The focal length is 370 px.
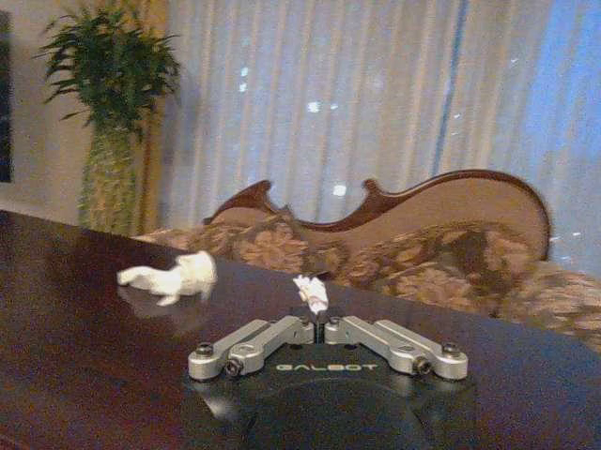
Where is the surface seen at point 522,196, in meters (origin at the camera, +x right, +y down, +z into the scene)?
(0.996, -0.137, 1.605)

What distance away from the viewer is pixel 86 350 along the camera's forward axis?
333 mm

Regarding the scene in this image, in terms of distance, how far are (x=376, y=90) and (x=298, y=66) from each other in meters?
0.570

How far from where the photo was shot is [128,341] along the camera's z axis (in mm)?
356

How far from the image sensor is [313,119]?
100.00 inches

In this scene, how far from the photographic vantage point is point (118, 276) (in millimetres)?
532

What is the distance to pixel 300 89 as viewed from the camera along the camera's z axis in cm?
253.7

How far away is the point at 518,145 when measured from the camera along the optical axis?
216.3 cm

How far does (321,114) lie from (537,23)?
134.0 cm

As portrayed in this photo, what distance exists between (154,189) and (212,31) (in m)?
1.281

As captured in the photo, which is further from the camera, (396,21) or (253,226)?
(396,21)

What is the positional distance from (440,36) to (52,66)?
7.439 feet

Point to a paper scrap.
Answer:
(310,293)

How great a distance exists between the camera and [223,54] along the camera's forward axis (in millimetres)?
2683

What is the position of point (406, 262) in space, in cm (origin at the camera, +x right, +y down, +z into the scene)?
(45.7, 14.8, 152.8)

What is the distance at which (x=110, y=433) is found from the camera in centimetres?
24.2

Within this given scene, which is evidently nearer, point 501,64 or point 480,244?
point 480,244

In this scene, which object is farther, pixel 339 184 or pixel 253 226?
pixel 339 184
